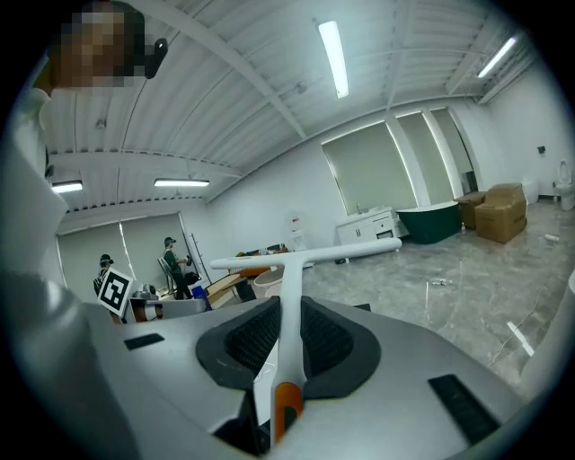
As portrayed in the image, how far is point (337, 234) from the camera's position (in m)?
3.017

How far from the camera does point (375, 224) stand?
217.4 cm

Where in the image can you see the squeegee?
(289, 297)

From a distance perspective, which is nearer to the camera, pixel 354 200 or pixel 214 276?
pixel 354 200

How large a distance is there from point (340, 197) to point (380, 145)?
4.852 ft

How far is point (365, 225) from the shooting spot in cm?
225.0

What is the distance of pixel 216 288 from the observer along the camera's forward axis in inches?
82.12

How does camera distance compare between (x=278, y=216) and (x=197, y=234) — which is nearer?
(x=278, y=216)

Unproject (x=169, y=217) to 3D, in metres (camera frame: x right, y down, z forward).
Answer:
(-3.653, -0.425, 3.303)

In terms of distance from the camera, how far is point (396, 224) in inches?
93.20

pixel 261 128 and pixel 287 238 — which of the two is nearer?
pixel 261 128

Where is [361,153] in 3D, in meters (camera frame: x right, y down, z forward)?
(1.539, -1.700, 2.496)

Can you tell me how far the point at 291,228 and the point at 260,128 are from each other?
216.4 cm

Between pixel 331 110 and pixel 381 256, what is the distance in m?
2.945

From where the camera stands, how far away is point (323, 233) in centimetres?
312.6

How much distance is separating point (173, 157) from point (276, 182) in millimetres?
2310

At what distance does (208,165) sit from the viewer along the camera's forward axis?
2531 mm

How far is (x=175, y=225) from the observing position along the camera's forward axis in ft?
11.315
